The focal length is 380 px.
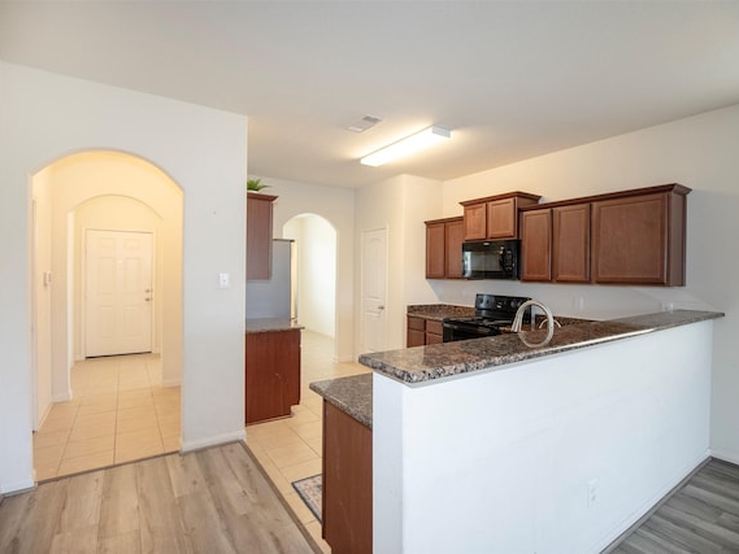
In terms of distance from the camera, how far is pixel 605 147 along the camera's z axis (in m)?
3.55

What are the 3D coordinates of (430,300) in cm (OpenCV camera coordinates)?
(87, 33, 530)

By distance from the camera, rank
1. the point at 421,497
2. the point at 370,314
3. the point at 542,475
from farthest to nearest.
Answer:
the point at 370,314 → the point at 542,475 → the point at 421,497

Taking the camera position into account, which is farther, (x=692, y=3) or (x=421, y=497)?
(x=692, y=3)

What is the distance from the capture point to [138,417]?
371 centimetres

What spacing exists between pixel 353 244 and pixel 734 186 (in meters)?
4.44

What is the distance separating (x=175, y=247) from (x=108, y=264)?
94.7 inches

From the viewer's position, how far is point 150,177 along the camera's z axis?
4.80 meters

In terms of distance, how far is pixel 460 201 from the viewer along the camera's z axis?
16.6ft

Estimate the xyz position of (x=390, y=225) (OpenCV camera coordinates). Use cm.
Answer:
(30, -73, 528)

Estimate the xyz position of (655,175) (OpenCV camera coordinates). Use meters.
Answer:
(2.51, -0.89, 3.22)

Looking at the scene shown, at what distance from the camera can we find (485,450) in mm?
1336

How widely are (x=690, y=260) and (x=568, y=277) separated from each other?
912mm

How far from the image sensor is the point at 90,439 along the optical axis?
3221 mm

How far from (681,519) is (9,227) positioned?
14.6ft

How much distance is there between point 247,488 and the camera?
8.21ft

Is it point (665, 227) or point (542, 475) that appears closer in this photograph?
point (542, 475)

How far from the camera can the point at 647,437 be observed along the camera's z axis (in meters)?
2.18

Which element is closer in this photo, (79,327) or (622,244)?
(622,244)

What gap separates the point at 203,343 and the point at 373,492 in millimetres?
2162

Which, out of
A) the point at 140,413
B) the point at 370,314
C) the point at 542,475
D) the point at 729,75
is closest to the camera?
the point at 542,475

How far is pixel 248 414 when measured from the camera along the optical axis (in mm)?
3566

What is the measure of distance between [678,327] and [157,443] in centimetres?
399
